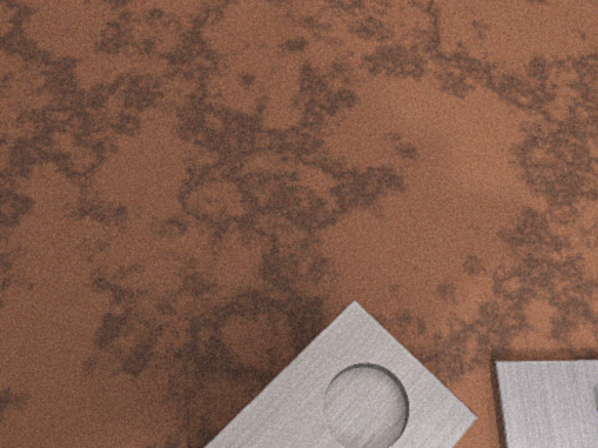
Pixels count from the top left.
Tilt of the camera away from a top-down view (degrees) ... 25
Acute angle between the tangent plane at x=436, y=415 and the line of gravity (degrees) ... 90
